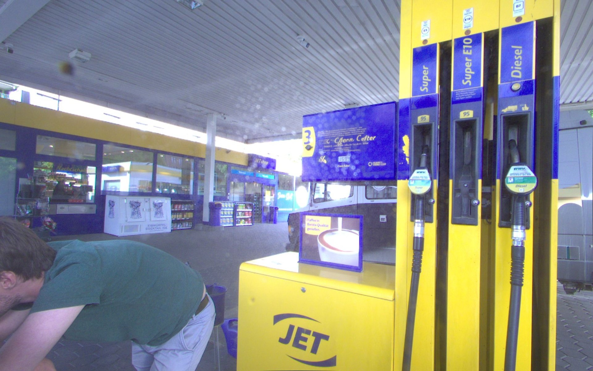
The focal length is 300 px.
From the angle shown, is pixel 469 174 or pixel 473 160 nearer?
pixel 473 160

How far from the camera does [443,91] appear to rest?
52.1 inches

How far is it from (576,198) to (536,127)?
0.29 metres

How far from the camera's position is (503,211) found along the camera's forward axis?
1.19 metres

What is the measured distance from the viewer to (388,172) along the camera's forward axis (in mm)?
1423

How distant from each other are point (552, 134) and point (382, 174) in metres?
0.64

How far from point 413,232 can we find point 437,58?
4.18m

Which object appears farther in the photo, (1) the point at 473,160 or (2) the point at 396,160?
(2) the point at 396,160

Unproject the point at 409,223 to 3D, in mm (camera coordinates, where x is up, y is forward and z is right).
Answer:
(-527, 5079, 1878)

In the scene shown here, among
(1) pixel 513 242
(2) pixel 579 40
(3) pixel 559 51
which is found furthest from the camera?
(1) pixel 513 242

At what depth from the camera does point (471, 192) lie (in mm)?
1031

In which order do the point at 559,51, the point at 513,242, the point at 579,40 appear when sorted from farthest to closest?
the point at 513,242 > the point at 559,51 > the point at 579,40

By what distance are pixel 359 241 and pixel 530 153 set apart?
15.0ft

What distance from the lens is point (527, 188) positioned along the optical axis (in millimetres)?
1074

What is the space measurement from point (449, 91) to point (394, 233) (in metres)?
4.14

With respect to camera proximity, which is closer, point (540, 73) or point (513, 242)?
point (540, 73)

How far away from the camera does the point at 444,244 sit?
477 cm

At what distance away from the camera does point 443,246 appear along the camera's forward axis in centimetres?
480

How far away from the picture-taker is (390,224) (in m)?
5.25

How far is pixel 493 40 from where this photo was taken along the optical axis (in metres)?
1.04

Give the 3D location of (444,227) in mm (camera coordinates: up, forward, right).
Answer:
(-543, 4719, 2303)

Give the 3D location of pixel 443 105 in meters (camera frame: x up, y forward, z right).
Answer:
(0.30, 1.11, 0.54)

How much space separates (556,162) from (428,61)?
60cm
